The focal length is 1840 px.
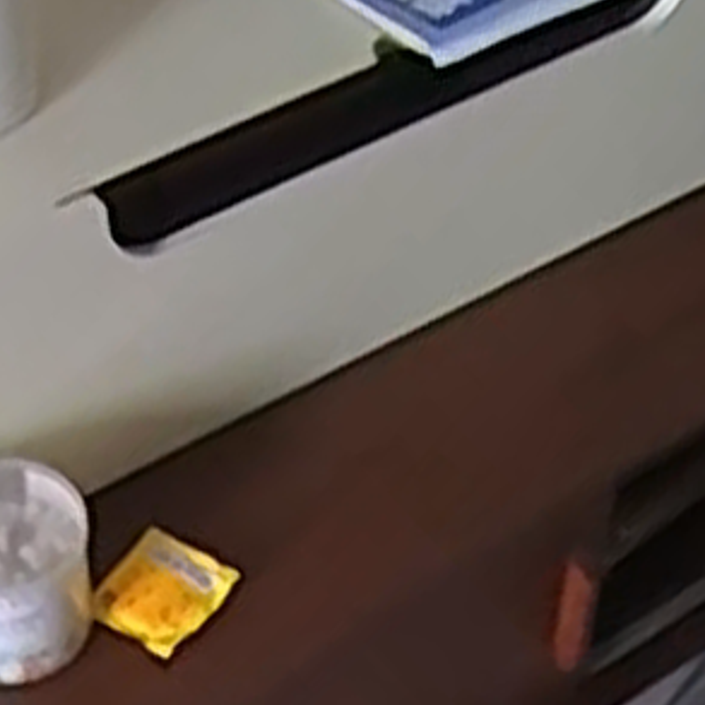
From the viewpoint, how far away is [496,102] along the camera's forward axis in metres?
1.097

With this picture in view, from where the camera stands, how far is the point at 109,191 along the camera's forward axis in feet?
3.166

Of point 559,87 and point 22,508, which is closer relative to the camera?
point 22,508

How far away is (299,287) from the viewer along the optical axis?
1.080m

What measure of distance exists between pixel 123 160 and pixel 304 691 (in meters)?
0.311

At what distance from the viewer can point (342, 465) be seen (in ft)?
3.628

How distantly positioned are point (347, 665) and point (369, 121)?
30.6 centimetres

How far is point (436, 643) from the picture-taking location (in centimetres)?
109.5

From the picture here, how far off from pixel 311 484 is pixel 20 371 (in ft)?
0.672

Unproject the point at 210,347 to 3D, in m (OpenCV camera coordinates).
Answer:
(-0.081, -0.003, 1.055)

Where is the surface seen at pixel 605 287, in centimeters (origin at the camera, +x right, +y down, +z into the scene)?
(16.6, -4.2, 124.4)

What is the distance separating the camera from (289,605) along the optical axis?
1.019 m

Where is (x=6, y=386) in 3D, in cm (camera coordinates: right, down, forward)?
(-18.5, 1.8, 97.1)

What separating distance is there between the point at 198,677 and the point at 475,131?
361mm

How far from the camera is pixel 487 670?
116.1cm

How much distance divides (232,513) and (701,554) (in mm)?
500

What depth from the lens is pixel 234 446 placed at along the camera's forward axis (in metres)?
1.100

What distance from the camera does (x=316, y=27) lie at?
41.34 inches

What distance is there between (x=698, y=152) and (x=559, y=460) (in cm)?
26.9
